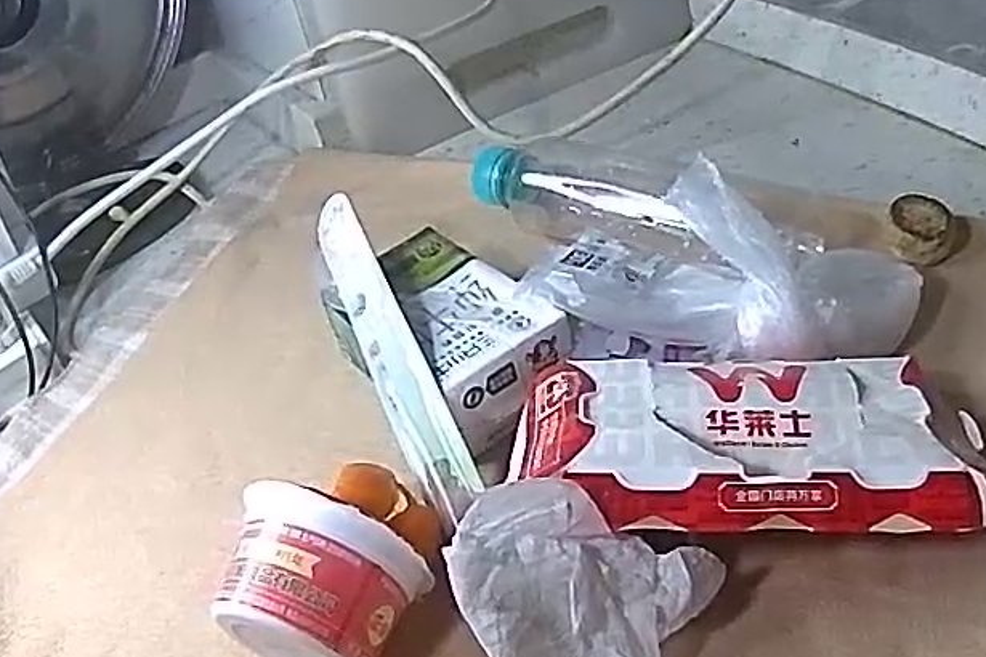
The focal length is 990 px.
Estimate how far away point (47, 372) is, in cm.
51.1
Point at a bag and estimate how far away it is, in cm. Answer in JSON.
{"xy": [767, 261], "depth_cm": 38.9}
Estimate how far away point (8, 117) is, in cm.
64.7
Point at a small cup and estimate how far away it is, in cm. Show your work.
Location: (316, 582)
Edge pixels: (238, 543), (392, 629)
Apparent size = sqrt((392 - 238)**2 + (629 - 543)**2) = 176 px
Real size ~ 5.8 cm
Depth = focal length * real size / apparent size = 990 * 5.8 / 176 = 32.6 cm
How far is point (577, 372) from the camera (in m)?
0.361
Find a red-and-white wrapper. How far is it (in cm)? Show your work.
Location: (767, 447)
Edge pixels: (513, 448), (978, 445)
Apparent size = sqrt((978 - 513)**2 + (448 - 445)**2) = 465 px
Real size ~ 16.1 cm
Depth = focal length * real size / apparent size = 990 * 16.1 / 465 = 34.3 cm
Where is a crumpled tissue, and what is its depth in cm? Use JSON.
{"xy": [579, 617], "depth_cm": 29.0}
